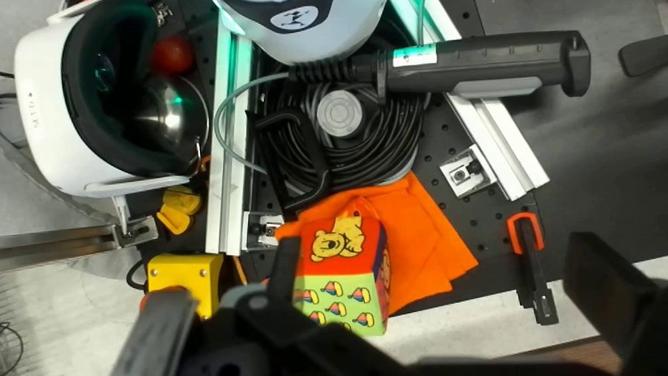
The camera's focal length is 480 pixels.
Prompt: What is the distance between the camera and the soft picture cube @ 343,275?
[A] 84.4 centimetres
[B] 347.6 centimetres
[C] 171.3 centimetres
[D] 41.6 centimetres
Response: [D] 41.6 centimetres

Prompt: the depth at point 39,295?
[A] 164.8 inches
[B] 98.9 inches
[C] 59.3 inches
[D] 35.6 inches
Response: [C] 59.3 inches

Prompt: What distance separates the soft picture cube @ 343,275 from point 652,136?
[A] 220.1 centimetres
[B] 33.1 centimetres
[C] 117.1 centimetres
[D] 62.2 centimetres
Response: [B] 33.1 centimetres

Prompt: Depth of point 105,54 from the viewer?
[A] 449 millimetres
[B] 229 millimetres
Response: [A] 449 millimetres

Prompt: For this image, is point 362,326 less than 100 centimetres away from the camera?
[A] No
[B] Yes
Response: [B] Yes

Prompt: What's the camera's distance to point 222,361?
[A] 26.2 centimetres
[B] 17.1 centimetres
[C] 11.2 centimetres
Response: [C] 11.2 centimetres

